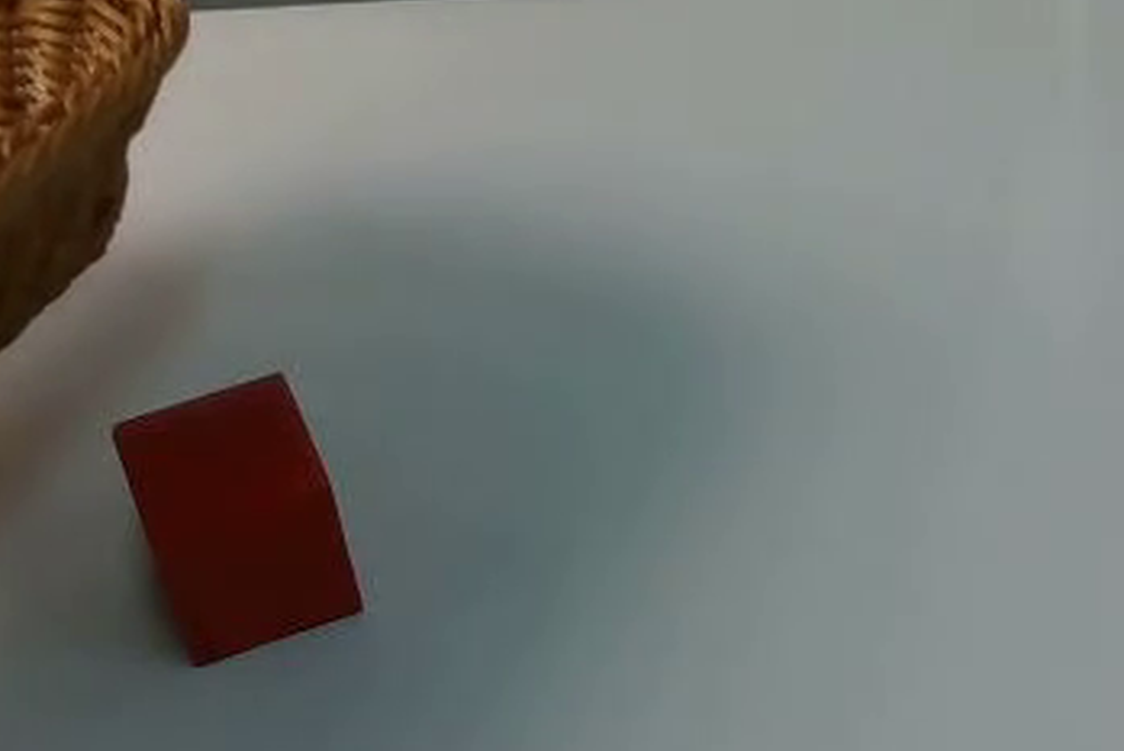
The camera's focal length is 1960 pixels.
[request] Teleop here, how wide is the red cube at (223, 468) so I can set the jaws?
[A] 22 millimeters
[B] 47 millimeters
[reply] B
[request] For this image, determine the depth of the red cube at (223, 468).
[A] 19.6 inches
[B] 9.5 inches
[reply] A
